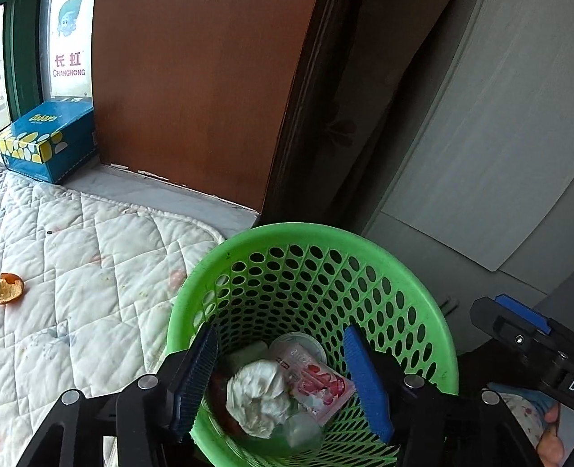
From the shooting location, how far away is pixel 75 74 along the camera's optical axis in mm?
620

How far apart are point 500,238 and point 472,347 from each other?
22.70 inches

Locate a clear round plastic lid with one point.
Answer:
[297,347]

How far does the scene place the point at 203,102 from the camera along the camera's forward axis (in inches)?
11.34

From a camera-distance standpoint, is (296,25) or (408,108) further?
(408,108)

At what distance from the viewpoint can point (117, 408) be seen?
0.054 m

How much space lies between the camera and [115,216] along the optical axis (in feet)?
1.015

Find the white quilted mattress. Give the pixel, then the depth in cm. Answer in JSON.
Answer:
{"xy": [54, 313], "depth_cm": 20.3}

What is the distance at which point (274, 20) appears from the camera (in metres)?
0.211

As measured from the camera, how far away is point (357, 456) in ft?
0.696

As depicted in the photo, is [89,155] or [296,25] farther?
[89,155]

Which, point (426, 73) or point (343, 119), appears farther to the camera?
point (343, 119)

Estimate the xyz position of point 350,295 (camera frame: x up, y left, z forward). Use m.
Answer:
(-0.078, -0.081, 0.338)

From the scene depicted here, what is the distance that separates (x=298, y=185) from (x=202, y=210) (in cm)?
39.8

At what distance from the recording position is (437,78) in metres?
0.398

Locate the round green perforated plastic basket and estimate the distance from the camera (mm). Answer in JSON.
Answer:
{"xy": [409, 286], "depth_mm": 284}

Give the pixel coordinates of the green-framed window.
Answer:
(21, 43)

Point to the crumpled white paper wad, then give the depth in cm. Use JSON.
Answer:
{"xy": [257, 396], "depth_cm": 28.9}

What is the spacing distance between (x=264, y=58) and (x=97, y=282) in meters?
0.291

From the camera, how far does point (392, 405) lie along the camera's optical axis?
0.212 feet

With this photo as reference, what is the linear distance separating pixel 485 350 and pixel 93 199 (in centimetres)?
123.2

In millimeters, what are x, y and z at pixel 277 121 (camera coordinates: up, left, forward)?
(123, 9, 286)
